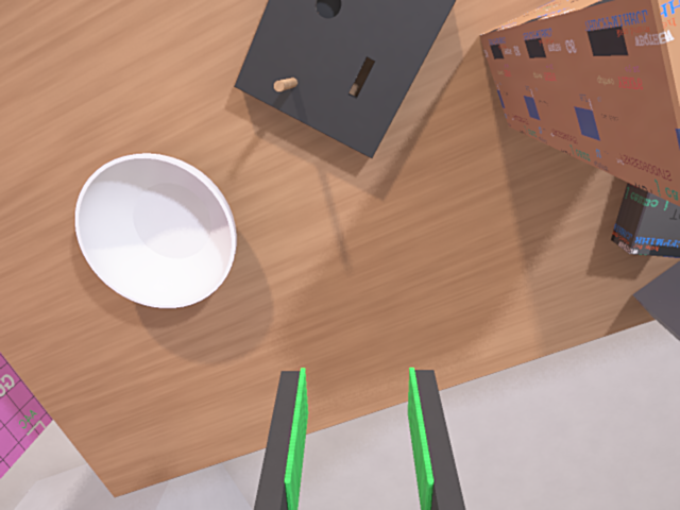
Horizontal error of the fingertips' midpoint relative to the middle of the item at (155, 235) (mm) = 113
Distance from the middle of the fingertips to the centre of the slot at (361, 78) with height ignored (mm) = 85
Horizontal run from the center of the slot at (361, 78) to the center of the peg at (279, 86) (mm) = 34
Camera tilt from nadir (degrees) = 21
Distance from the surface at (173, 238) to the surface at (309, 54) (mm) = 133
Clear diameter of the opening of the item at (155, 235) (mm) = 84
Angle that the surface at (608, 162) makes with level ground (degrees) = 90
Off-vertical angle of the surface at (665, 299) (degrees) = 0
